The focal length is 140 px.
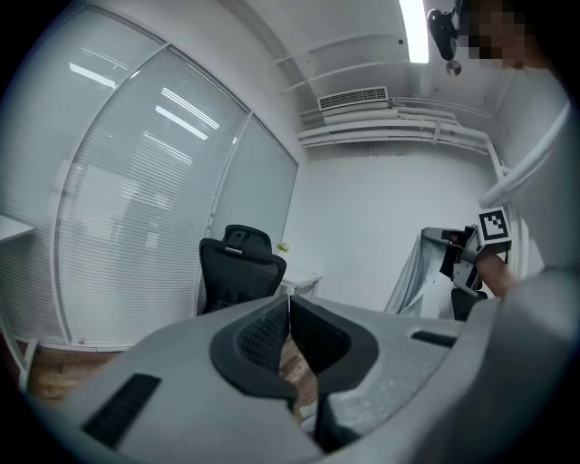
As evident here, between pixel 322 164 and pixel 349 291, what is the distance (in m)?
2.078

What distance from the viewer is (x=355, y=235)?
175.5 centimetres

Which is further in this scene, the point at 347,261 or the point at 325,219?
the point at 325,219

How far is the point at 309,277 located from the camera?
5.044 feet

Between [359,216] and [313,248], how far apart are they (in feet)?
2.651

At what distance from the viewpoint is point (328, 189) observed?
2.086 metres

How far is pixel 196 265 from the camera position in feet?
3.278

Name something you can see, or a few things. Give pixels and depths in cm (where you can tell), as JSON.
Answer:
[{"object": "chair", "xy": [240, 271], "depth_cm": 71.4}, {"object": "garment", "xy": [420, 271]}]

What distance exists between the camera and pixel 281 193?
186.0 cm

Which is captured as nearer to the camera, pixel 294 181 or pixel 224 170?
pixel 224 170

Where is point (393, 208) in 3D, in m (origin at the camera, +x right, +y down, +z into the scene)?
(1.391, -0.288, 1.580)

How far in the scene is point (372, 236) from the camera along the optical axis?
5.420 feet

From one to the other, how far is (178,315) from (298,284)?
113.9 cm

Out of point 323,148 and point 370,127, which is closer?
point 370,127

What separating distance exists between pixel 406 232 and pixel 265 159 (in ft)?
6.540

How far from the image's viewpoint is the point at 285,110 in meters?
1.657

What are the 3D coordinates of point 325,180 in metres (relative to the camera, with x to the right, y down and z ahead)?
(0.580, -0.815, 2.143)

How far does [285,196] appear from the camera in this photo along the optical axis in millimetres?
1956
